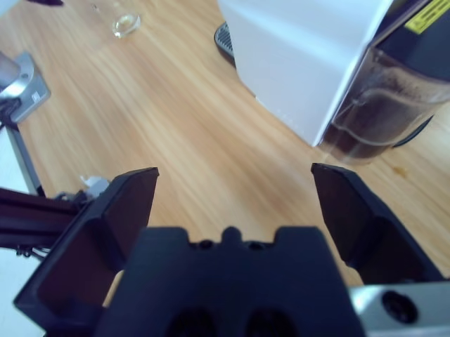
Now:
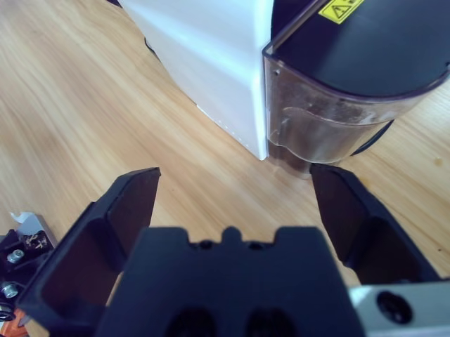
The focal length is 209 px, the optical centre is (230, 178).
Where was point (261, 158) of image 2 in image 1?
[314, 144]
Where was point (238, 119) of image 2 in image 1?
[307, 105]
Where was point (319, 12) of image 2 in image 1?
[404, 25]
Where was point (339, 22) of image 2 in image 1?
[418, 33]
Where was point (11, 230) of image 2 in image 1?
[80, 191]
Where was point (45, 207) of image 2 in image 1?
[113, 173]
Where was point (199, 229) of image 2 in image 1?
[253, 201]
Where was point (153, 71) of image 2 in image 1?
[217, 67]
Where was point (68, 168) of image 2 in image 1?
[136, 141]
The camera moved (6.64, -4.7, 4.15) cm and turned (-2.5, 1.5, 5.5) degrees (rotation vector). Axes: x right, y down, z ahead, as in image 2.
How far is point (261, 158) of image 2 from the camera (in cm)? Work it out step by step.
Match in image 1: (314, 144)
Lens distortion: small
Without the rotation = (314, 144) rotated by (2.5, -1.5, -5.5) degrees = (304, 127)
Disparity in x = 304 - 261 = 43 px
Pixels from centre = 304 - 230 = 74 px
Depth = (focal length * move right - pixels from centre * move ahead) / disparity = (209 * 6.64 - 74 * 4.15) / 43 = (1387.76 - 307.1) / 43 = 1080.66 / 43 = 25.1 cm
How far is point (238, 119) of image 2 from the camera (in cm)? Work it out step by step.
Match in image 1: (307, 105)
Lens distortion: small
Without the rotation = (307, 105) rotated by (2.5, -1.5, -5.5) degrees = (294, 88)
Disparity in x = 294 - 238 = 56 px
Pixels from centre = 294 - 230 = 64 px
Depth = (focal length * move right - pixels from centre * move ahead) / disparity = (209 * 6.64 - 64 * 4.15) / 56 = (1387.76 - 265.6) / 56 = 1122.16 / 56 = 20.0 cm
